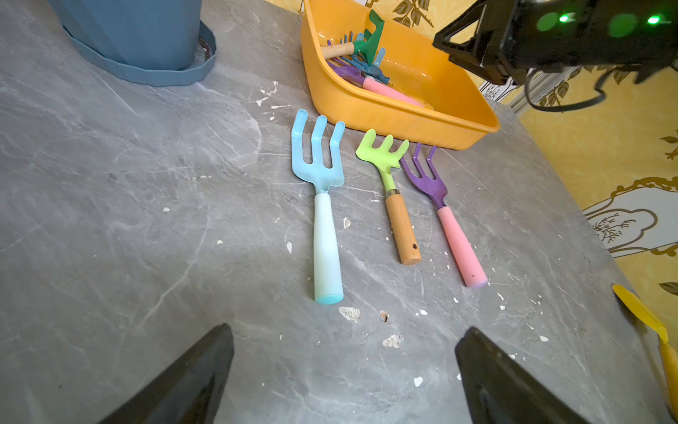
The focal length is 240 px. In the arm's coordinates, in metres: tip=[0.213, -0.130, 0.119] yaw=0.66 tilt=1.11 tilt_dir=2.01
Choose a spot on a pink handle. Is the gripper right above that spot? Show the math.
Pink handle: at (474, 276)
Going straight down, the gripper lands at: (279, 357)
Error right in the picture ≈ 0.218 m
Error up in the picture ≈ 0.082 m
Picture right, in the arm's axes = (cos(yaw), sin(yaw)) = (cos(0.66), sin(0.66)) = (0.790, 0.613)
Picture up, in the arm's axes = (-sin(yaw), cos(yaw)) = (-0.613, 0.790)
Move = error right × picture right + error up × picture up = 0.218 × (0.790, 0.613) + 0.082 × (-0.613, 0.790) = (0.122, 0.198) m
Target = tip + move = (0.213, -0.130) + (0.122, 0.198) = (0.335, 0.068) m
Distance to move = √(0.122² + 0.198²) = 0.233 m
Lined up (within 0.02 m)? 0.233 ≥ 0.02, so no
